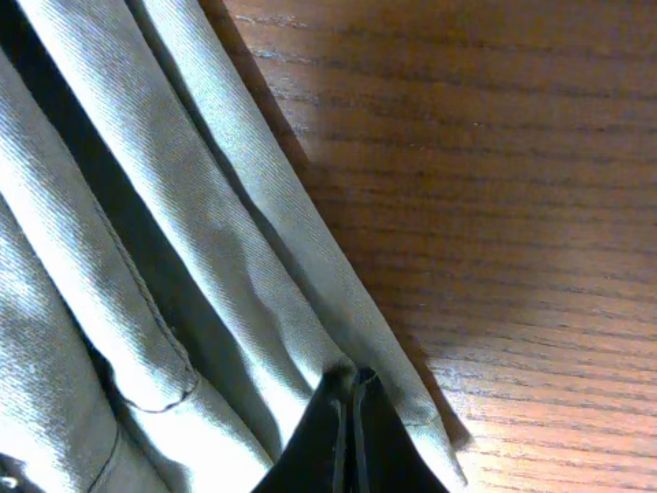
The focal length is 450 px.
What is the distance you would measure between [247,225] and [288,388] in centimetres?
3.4

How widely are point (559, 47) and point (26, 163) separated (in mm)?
84

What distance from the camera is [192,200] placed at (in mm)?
77

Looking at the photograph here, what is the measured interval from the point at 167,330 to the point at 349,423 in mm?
38

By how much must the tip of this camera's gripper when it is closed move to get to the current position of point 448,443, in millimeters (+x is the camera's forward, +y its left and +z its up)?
(1, -22, -8)

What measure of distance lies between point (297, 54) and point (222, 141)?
0.019 m

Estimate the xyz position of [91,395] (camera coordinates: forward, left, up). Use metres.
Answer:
(0.084, 0.044, -0.028)

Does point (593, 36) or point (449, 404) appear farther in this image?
point (449, 404)

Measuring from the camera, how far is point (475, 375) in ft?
0.300

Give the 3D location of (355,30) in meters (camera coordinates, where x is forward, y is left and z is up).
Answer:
(0.069, -0.004, 0.034)

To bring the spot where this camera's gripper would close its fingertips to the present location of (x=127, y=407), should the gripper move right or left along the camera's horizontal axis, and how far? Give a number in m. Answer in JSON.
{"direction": "left", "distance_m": 0.043}

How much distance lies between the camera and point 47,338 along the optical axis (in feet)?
0.251

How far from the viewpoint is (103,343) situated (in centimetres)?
8.0

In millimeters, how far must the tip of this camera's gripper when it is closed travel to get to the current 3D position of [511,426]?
36

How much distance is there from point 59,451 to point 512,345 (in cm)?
8.6

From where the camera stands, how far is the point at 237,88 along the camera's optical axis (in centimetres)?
7.3

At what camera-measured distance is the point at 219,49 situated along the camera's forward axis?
71mm

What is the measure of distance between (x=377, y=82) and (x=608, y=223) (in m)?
0.048

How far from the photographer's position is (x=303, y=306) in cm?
8.4

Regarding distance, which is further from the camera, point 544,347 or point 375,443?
point 544,347

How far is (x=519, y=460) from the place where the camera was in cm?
9.9

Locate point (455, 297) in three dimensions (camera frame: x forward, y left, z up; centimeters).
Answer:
(8.5, -2.5, -1.0)

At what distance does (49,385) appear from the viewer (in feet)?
0.252
